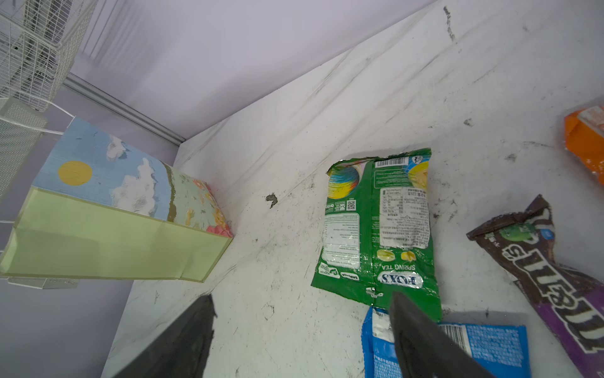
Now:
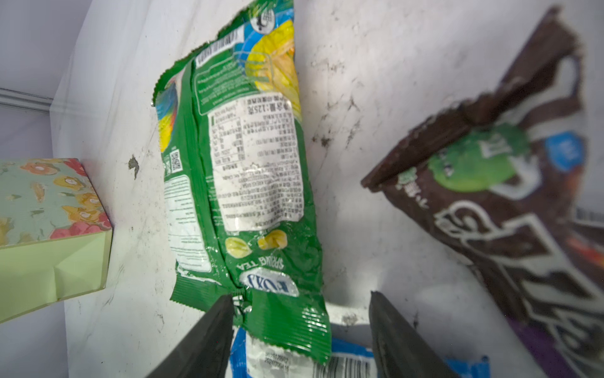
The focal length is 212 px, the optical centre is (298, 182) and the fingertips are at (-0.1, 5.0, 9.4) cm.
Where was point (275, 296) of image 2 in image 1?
[403, 287]
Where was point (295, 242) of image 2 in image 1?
[421, 258]
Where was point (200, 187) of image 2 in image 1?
[367, 221]
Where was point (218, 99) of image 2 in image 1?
[389, 184]
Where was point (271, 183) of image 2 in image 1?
[415, 226]
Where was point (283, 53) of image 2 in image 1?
[422, 173]
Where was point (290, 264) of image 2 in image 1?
[419, 268]
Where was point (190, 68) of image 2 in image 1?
[371, 166]
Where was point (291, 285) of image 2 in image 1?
[419, 279]
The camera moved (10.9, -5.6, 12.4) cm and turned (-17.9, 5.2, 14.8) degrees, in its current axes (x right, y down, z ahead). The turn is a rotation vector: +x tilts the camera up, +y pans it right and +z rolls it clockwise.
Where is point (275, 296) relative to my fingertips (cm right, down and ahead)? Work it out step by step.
In image 1: (403, 287)
Lens distortion: small
Without the rotation = (403, 287) rotated by (17.9, -5.2, -14.8) degrees = (386, 188)
Parallax in x = 386 - 275 = 111 px
Pixels from centre = 386 - 298 = 88 px
Depth = (focal length · move right - pixels from centre · move ahead) / parallax = (212 · 10.9 - 88 · 12.4) / 111 = (2310.8 - 1091.2) / 111 = 1219.6 / 111 = 11.0 cm
Right of the camera ≈ -1.2 cm
Down from the camera ≈ 5.5 cm
From the fingertips = (right, down, depth) - fingertips = (-1.2, 5.5, 11.0) - (-0.1, 5.0, 9.4) = (-1.1, 0.5, 1.6) cm
Between the fingers? maybe
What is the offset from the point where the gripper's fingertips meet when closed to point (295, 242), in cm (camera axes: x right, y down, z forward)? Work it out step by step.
In image 1: (421, 258)
Lens distortion: small
Without the rotation = (421, 258) rotated by (17.9, -5.2, -14.8) degrees = (398, 159)
Parallax in x = 398 - 295 = 103 px
Pixels from centre = 398 - 298 = 100 px
Depth = (focal length · move right - pixels from centre · move ahead) / parallax = (212 · 10.9 - 100 · 12.4) / 103 = (2310.8 - 1240) / 103 = 1070.8 / 103 = 10.4 cm
Right of the camera ≈ -0.2 cm
Down from the camera ≈ 2.7 cm
From the fingertips = (right, down, depth) - fingertips = (-0.2, 2.7, 10.4) - (-0.1, 5.0, 9.4) = (-0.1, -2.3, 1.0) cm
Between the fingers? no
